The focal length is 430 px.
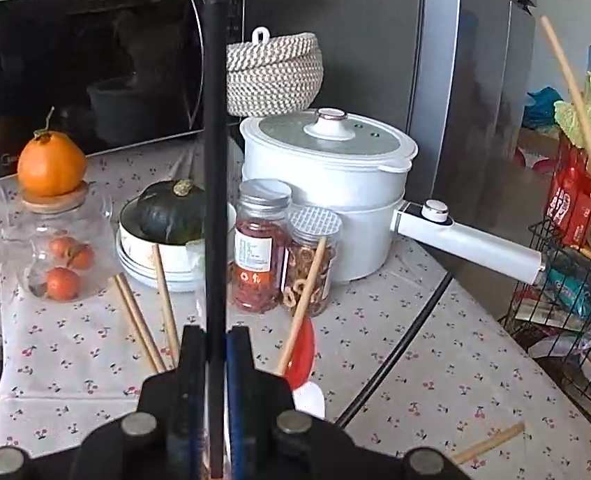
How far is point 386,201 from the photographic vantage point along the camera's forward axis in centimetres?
51.1

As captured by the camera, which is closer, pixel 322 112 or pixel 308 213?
pixel 308 213

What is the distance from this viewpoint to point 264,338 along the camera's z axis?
1.508ft

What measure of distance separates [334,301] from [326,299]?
0.010 metres

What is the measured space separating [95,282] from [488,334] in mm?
501

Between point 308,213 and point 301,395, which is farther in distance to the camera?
point 308,213

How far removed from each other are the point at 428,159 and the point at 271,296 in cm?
40.6

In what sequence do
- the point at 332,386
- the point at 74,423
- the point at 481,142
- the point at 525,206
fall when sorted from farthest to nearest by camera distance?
the point at 525,206
the point at 481,142
the point at 332,386
the point at 74,423

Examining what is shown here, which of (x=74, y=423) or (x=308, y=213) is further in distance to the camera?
(x=308, y=213)

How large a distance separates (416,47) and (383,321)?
18.06 inches

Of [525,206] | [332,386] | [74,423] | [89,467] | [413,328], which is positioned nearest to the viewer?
[89,467]

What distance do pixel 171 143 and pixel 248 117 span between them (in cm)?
20.3

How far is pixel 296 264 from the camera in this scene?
18.44 inches

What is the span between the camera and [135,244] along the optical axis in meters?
0.466

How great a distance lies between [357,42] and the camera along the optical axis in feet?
2.398

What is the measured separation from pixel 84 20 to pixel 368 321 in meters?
0.528

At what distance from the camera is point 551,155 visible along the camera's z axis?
2.296 m

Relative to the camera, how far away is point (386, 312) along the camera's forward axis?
526 mm

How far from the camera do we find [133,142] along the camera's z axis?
2.000 ft

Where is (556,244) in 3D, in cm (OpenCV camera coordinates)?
(38.1, 0.8, 53.8)

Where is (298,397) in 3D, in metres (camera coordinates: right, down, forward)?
(0.004, 0.088, 0.231)

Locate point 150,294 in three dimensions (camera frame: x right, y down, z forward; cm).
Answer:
(-17.4, 6.6, 49.6)

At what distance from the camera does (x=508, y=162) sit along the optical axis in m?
1.302
